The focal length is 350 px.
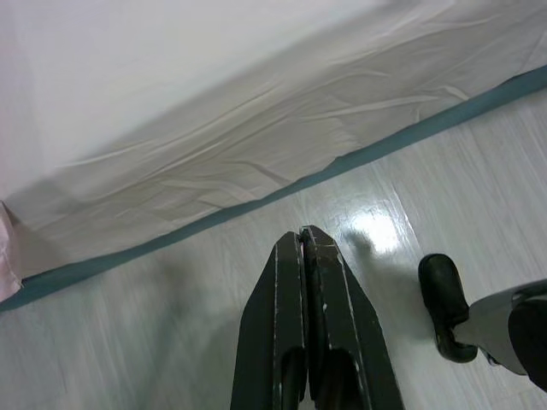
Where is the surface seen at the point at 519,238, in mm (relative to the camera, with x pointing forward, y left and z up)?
(648, -440, -60)

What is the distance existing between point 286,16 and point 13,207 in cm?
28.8

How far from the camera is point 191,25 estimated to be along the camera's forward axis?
0.280m

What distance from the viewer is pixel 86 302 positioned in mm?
680

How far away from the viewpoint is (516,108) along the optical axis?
68.7 centimetres

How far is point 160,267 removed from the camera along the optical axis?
681 millimetres

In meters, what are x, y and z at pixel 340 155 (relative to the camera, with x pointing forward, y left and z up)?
(0.479, -0.081, 0.070)

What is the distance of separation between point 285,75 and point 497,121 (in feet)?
1.922

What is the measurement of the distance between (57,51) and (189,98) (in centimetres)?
12.2

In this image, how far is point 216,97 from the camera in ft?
0.915

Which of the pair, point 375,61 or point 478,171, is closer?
point 375,61

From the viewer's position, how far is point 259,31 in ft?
0.901

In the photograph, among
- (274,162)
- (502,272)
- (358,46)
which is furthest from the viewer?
(502,272)

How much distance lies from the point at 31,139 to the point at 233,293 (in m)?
0.459

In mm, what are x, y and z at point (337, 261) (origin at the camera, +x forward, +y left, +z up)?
(84, -13, -13)

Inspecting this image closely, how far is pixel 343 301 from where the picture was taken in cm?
7.3

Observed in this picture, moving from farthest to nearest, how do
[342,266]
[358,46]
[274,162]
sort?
1. [274,162]
2. [358,46]
3. [342,266]

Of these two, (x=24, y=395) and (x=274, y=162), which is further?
(x=24, y=395)

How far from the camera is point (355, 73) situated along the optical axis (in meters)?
0.303

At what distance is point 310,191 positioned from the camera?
683 mm

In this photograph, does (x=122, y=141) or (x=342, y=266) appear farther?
(x=122, y=141)

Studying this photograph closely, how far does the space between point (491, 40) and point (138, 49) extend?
33.3cm

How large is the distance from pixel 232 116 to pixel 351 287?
245 millimetres
